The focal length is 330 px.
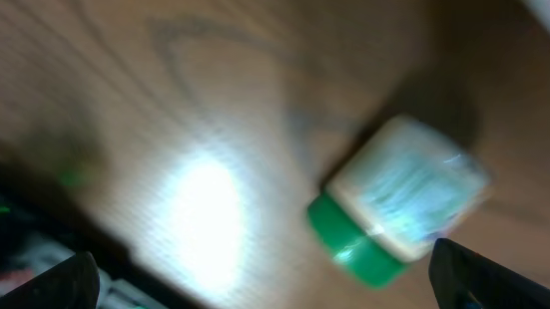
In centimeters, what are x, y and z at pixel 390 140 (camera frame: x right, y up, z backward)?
(6.2, 0.8, -17.7)

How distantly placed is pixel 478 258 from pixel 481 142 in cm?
17.2

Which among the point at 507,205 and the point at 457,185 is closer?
the point at 457,185

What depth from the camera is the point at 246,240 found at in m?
0.247

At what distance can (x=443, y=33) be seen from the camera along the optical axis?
0.214m

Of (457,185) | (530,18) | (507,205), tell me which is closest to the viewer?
(457,185)

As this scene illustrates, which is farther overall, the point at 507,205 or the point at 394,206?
the point at 507,205

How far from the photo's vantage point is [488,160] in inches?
8.88

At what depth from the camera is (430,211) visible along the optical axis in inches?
6.42

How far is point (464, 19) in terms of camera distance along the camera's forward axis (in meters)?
0.211

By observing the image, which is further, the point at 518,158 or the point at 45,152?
the point at 45,152

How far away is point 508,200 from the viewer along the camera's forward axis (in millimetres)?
229

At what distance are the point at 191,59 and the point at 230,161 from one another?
7.8 centimetres

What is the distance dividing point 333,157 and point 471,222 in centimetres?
10.7

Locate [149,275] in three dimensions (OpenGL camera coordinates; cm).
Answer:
(-10.3, -9.9, -25.7)

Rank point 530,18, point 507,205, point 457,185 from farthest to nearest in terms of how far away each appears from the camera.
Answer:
point 507,205, point 530,18, point 457,185

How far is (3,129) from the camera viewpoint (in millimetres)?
243

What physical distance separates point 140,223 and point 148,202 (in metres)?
0.019

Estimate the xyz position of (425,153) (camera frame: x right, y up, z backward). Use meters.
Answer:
(0.075, 0.001, -0.166)

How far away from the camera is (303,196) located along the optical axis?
238mm

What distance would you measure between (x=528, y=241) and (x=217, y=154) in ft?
0.745

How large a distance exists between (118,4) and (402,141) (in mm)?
209

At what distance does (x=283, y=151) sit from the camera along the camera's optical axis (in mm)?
233
